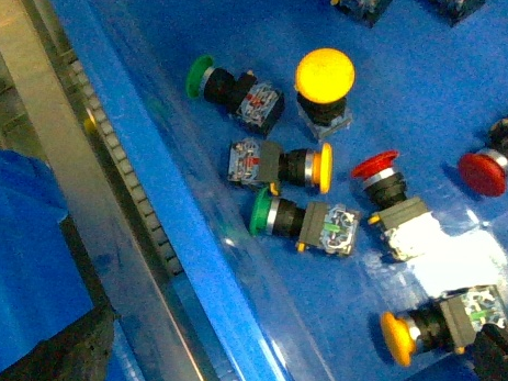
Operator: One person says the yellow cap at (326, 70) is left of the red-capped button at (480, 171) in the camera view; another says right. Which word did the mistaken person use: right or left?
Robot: right
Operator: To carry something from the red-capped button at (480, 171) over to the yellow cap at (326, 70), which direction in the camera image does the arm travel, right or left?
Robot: left
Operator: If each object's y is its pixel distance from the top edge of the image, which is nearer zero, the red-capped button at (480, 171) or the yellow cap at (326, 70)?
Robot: the yellow cap
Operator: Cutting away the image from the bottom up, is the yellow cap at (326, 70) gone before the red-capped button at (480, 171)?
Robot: no
